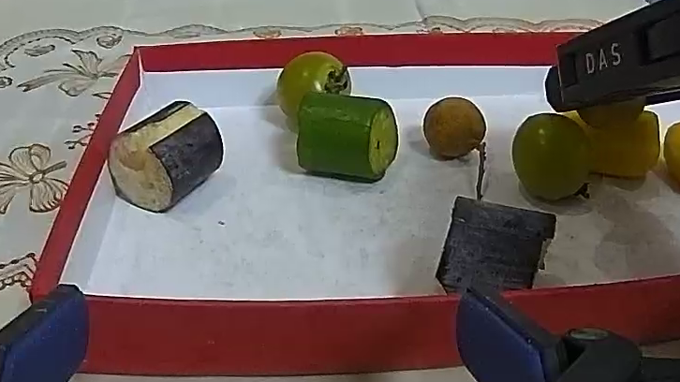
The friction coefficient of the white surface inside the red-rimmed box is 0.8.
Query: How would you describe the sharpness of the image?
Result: Slightly soft and grainy
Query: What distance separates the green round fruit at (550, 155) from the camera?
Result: Approx. 0.255 metres.
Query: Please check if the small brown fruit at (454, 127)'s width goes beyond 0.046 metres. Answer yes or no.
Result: No.
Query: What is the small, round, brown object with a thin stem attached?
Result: A small brown fruit
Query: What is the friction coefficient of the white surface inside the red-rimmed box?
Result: The friction coefficient of that surface is 0.8.
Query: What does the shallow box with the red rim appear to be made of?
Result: The box appears to be made of cardboard.
